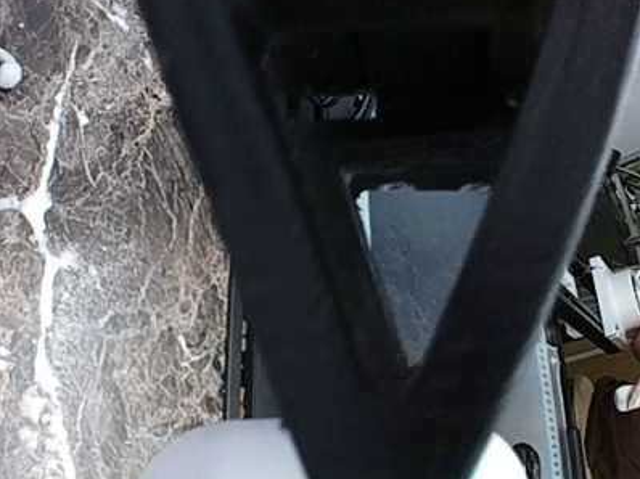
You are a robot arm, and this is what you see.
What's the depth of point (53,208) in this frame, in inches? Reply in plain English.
Point (53,208) lies at roughly 8.9 in from the camera.
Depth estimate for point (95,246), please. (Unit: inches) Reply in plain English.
The camera depth at point (95,246) is 9.4 in.
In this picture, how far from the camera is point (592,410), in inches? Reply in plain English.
Seen from the camera, point (592,410) lies at a depth of 33.7 in.
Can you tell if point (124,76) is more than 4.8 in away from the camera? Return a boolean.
true
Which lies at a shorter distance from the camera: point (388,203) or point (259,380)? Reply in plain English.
Of point (388,203) and point (259,380), the shallower in depth is point (259,380).
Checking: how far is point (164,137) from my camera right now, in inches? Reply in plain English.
Point (164,137) is at a depth of 11.5 in.
